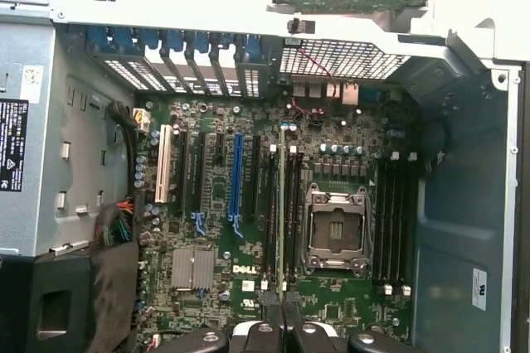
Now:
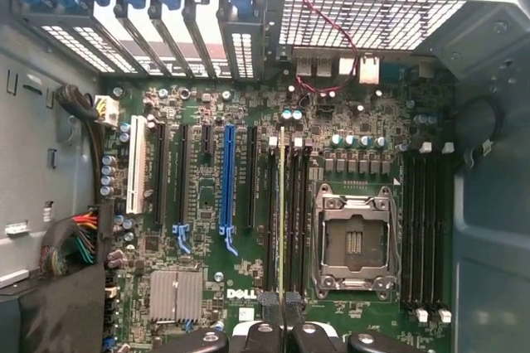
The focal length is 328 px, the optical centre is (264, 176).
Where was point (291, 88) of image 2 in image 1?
[288, 105]
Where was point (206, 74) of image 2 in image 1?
[220, 92]
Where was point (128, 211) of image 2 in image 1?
[156, 201]
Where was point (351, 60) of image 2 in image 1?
[336, 86]
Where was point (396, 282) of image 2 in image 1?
[368, 263]
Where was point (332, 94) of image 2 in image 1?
[321, 111]
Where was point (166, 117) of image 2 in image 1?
[187, 126]
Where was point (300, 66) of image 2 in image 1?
[296, 88]
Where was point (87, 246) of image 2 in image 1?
[125, 227]
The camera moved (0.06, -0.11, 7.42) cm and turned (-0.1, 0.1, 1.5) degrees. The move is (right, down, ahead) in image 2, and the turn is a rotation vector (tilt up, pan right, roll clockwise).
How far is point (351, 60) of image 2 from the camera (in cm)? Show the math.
Same point in image 1: (336, 86)
Lens distortion: small
Without the rotation = (336, 86) rotated by (0.1, -0.1, -1.5) degrees = (333, 84)
Parallax in y = 84 − 60 = 24 px
Pixels from centre = 84 − 176 = -92 px
Depth = (focal length × move down − pixels from centre × move ahead) / parallax = (328 × (-0.11) − (-92) × 7.42) / 24 = (-36.08 − (-682.64)) / 24 = 646.56 / 24 = 26.9 cm
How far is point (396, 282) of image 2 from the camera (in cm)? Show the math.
Same point in image 1: (368, 263)
Lens distortion: small
Without the rotation = (368, 263) rotated by (0.1, -0.1, -1.5) degrees = (370, 260)
Parallax in x = 370 − 396 = -26 px
Pixels from centre = 370 − 264 = 106 px
Depth = (focal length × move right − pixels from centre × move ahead) / parallax = (328 × 0.06 − 106 × 7.42) / (-26) = (19.68 − 786.52) / (-26) = -766.84 / (-26) = 29.5 cm
